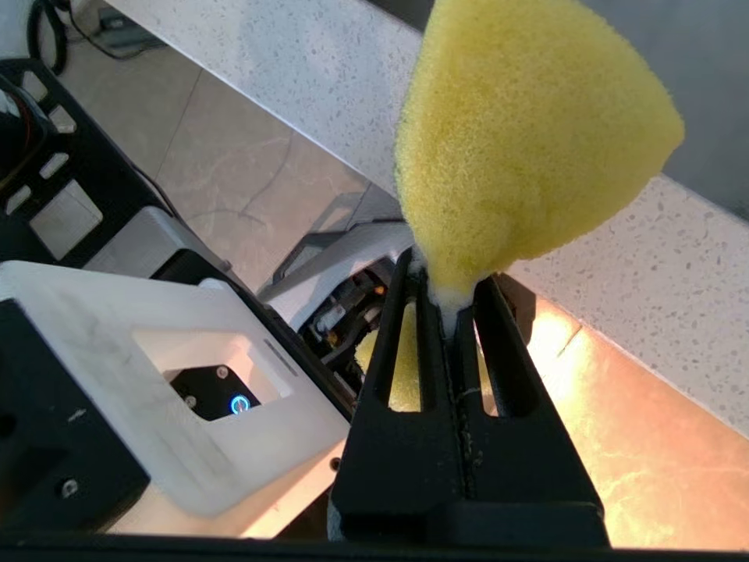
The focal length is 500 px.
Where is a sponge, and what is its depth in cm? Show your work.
Location: (541, 131)
Edge pixels: (397, 185), (630, 45)
Size in the image = √((630 - 397)² + (185 - 45)²) = 272 px
True size ≈ 5.2 cm
Distance from the camera = focal length · true size / size in the image = 500 · 5.2 / 272 = 9.6 cm
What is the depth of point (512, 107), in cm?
9.1
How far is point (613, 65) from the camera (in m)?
0.09
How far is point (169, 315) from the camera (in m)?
0.29
